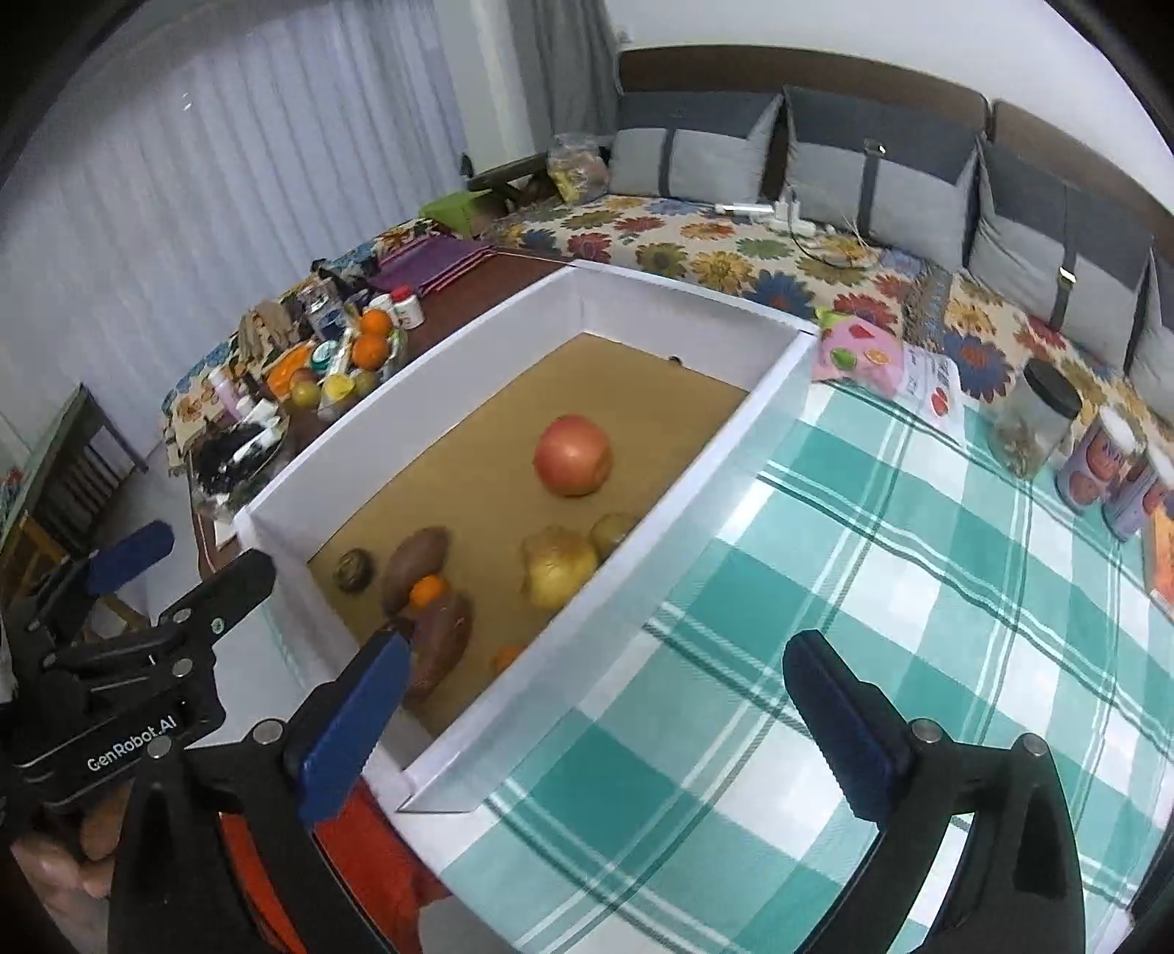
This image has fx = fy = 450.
> Can you measure the small orange at 368,352 to the green checked cloth at 679,813?
Roughly 29.9 inches in a straight line.
> Can you tell how far the green checked cloth at 679,813 is from the camera?
9.7 inches or so.
> Which is at less depth: the small orange at 368,352 or the red apple at 572,455?
the red apple
> What would you say the width of the red apple at 572,455 is?
Approximately 2.6 inches.
